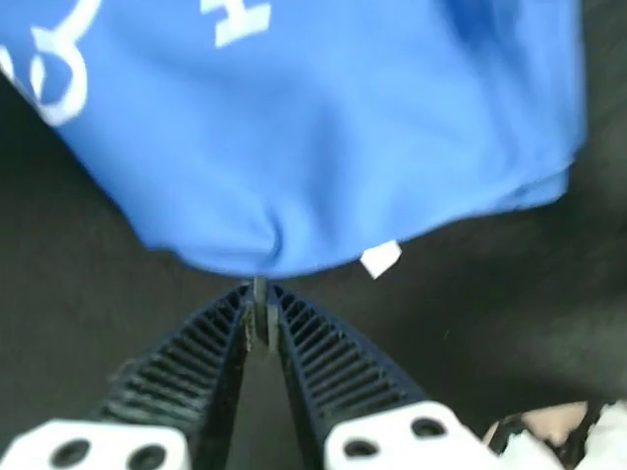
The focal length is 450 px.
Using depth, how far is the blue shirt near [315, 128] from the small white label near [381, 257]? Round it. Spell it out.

six centimetres

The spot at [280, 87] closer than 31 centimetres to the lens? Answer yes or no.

yes

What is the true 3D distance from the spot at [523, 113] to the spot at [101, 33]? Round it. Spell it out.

sixteen centimetres

